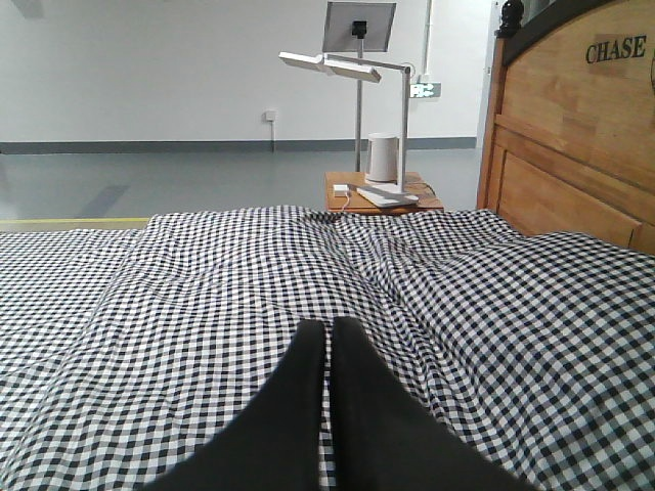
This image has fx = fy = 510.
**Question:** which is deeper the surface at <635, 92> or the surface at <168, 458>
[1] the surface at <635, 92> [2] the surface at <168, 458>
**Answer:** [1] the surface at <635, 92>

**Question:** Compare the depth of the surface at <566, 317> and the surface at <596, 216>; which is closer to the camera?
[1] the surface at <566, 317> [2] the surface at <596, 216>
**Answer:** [1] the surface at <566, 317>

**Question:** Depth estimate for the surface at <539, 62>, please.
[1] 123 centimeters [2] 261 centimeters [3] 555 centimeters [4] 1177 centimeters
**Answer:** [1] 123 centimeters

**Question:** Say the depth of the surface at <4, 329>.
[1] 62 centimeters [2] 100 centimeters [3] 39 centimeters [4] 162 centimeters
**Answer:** [2] 100 centimeters

